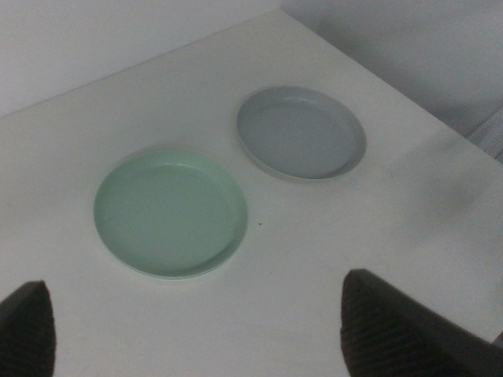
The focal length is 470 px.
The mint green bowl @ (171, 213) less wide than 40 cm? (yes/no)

Yes.

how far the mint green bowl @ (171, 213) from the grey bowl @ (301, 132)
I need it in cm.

24.7 cm.

